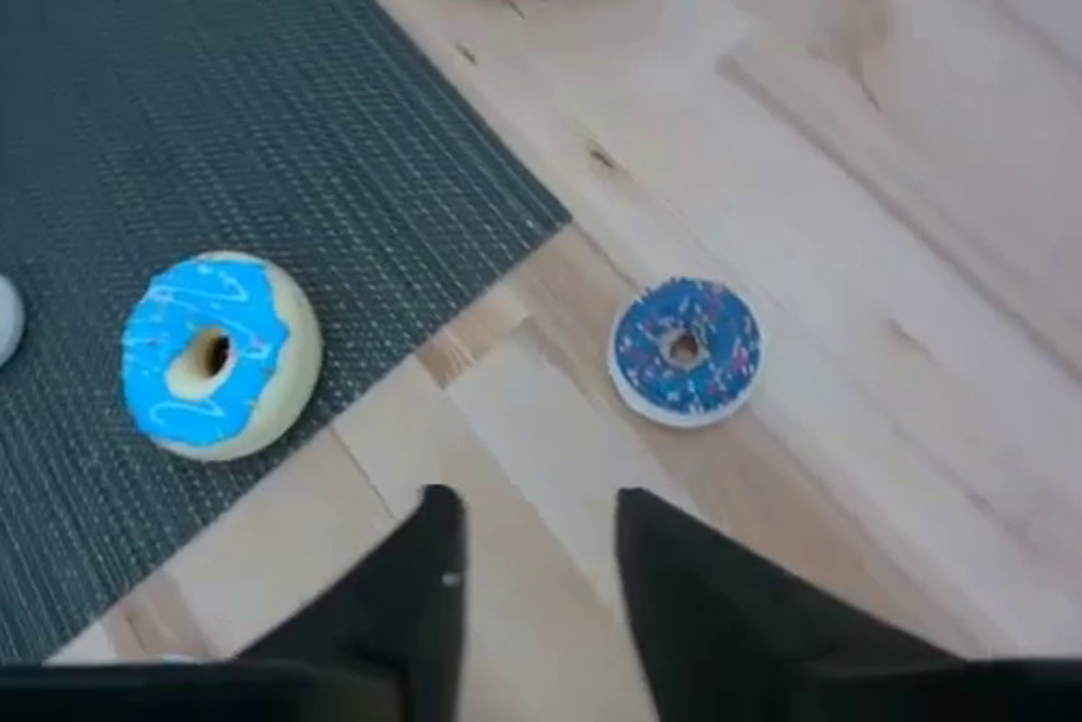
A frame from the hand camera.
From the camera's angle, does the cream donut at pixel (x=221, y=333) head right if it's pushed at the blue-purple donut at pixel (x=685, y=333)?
Yes
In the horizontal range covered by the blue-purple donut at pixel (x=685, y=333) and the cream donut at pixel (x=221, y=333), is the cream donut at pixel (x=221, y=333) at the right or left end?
Left
